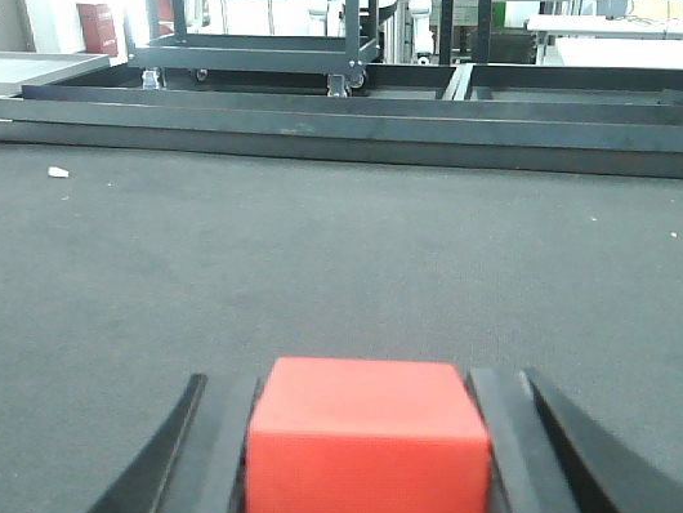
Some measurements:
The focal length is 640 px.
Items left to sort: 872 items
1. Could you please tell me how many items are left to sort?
872 items
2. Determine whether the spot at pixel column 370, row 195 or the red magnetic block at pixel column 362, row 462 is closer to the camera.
the red magnetic block at pixel column 362, row 462
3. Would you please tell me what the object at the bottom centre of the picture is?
A red block
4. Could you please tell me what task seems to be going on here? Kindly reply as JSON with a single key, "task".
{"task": "holding an object in the gripper above or near a flat dark surface"}
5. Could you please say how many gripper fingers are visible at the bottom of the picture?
Two
